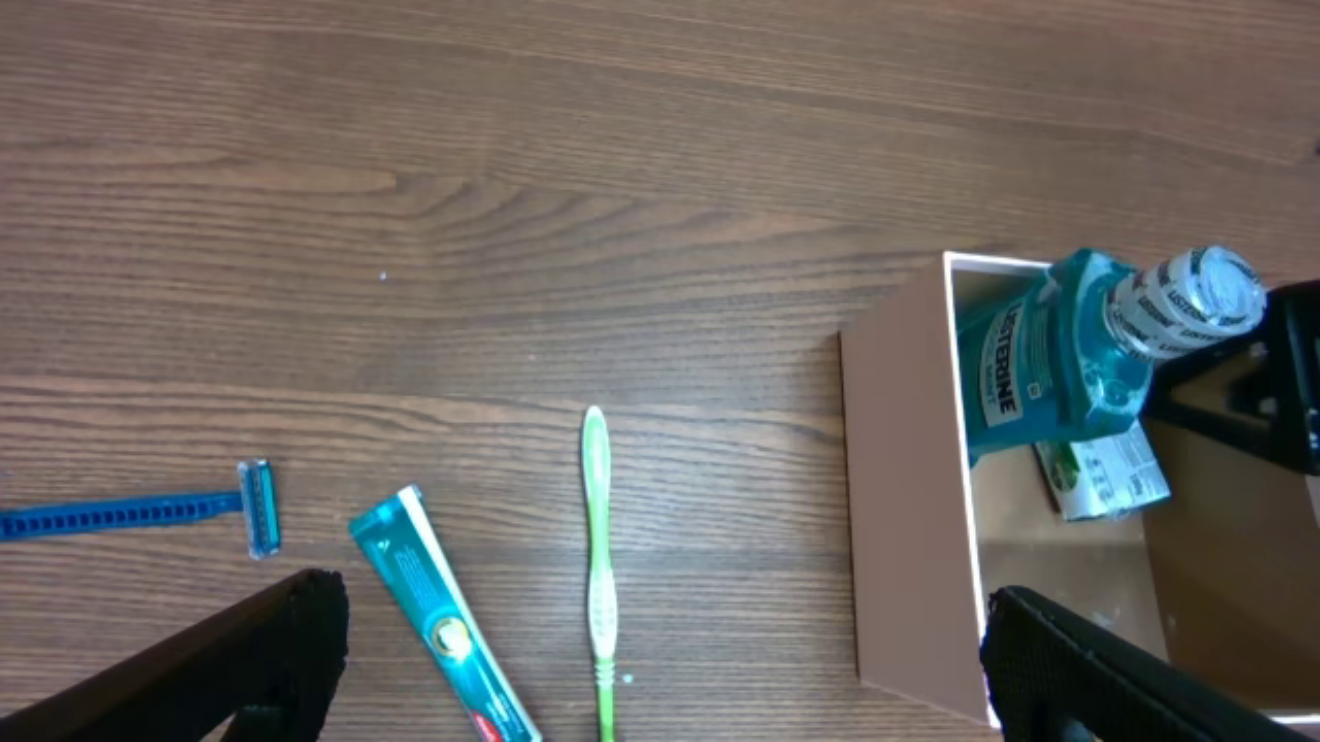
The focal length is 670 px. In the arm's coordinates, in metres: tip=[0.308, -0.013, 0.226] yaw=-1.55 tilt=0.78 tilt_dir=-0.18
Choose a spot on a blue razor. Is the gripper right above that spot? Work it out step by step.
Blue razor: at (172, 508)
Spot straight below the gripper: (561, 589)
Error right in the image: about -0.172 m
Error up in the image: about 0.033 m
Image right, in the arm's axes = (cos(yaw), sin(yaw)) = (cos(-1.55), sin(-1.55)) = (0.021, -1.000)
Image up, in the arm's axes = (-sin(yaw), cos(yaw)) = (1.000, 0.021)
Move = error right * image right + error up * image up = -0.172 * (0.021, -1.000) + 0.033 * (1.000, 0.021) = (0.029, 0.173) m
Goal = tip + move = (0.308, -0.013) + (0.029, 0.173) = (0.337, 0.160) m
Distance to move = sqrt(0.029^2 + 0.173^2) = 0.175 m
Lined up (within 0.02 m)? 0.175 >= 0.02, so no
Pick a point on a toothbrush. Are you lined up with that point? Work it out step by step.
Toothbrush: at (603, 604)
Spot straight below the gripper: (561, 589)
Error right in the image: about 0.018 m
Error up in the image: about -0.006 m
Image right, in the arm's axes = (cos(yaw), sin(yaw)) = (cos(-1.55), sin(-1.55)) = (0.021, -1.000)
Image up, in the arm's axes = (-sin(yaw), cos(yaw)) = (1.000, 0.021)
Move = error right * image right + error up * image up = 0.018 * (0.021, -1.000) + (-0.006) * (1.000, 0.021) = (-0.006, -0.018) m
Goal = tip + move = (0.308, -0.013) + (-0.006, -0.018) = (0.302, -0.031) m
Distance to move = sqrt((-0.006)^2 + (-0.018)^2) = 0.019 m
Lined up (within 0.02 m)? 0.019 < 0.02, so yes
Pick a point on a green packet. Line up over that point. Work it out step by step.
Green packet: at (392, 532)
Spot straight below the gripper: (561, 589)
Error right in the image: about -0.078 m
Error up in the image: about 0.024 m
Image right, in the arm's axes = (cos(yaw), sin(yaw)) = (cos(-1.55), sin(-1.55)) = (0.021, -1.000)
Image up, in the arm's axes = (-sin(yaw), cos(yaw)) = (1.000, 0.021)
Move = error right * image right + error up * image up = -0.078 * (0.021, -1.000) + 0.024 * (1.000, 0.021) = (0.022, 0.079) m
Goal = tip + move = (0.308, -0.013) + (0.022, 0.079) = (0.330, 0.066) m
Distance to move = sqrt(0.022^2 + 0.079^2) = 0.082 m
Lined up to begin with (within 0.02 m)? 0.082 >= 0.02, so no
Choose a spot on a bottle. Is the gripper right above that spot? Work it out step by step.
Bottle: at (1061, 349)
Spot straight below the gripper: (561, 589)
Error right in the image: about 0.176 m
Error up in the image: about 0.089 m
Image right, in the arm's axes = (cos(yaw), sin(yaw)) = (cos(-1.55), sin(-1.55)) = (0.021, -1.000)
Image up, in the arm's axes = (-sin(yaw), cos(yaw)) = (1.000, 0.021)
Move = error right * image right + error up * image up = 0.176 * (0.021, -1.000) + 0.089 * (1.000, 0.021) = (0.093, -0.174) m
Goal = tip + move = (0.308, -0.013) + (0.093, -0.174) = (0.401, -0.187) m
Distance to move = sqrt(0.093^2 + (-0.174)^2) = 0.197 m
Lined up (within 0.02 m)? 0.197 >= 0.02, so no
